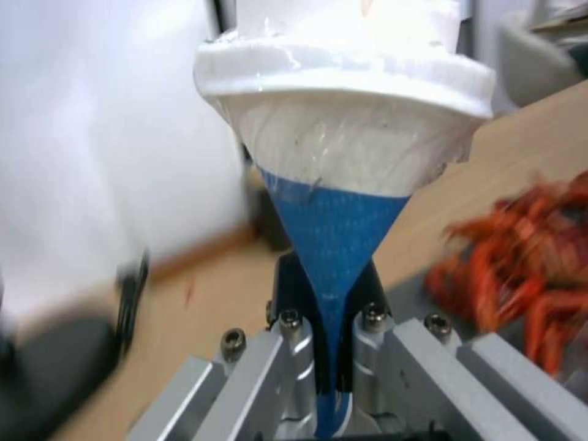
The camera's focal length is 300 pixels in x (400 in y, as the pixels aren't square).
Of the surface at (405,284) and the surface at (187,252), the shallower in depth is the surface at (405,284).
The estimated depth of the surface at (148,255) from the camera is 42.1 cm.
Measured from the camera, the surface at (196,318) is 35.3 cm away.
